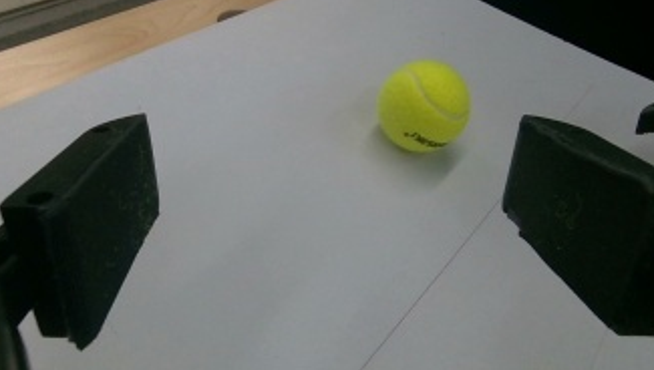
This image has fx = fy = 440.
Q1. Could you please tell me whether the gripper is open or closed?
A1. The gripper is open.

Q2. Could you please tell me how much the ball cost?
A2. I'm sorry, but I can't tell the ball's price from a photo.

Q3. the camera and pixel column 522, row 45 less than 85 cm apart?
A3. yes

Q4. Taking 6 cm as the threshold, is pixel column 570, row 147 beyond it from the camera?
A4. yes

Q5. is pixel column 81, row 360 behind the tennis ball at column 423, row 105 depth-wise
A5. no

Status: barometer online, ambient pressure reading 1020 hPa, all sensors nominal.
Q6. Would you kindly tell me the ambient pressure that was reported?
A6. The reported ambient pressure is 1020 hPa.

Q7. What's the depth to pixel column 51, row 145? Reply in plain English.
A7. Depth: 28.4 cm.

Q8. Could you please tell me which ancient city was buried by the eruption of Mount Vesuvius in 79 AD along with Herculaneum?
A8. Pompeii was buried along with Herculaneum by that eruption.

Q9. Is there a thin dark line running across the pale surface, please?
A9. Yes, a thin dark line runs across the pale surface.

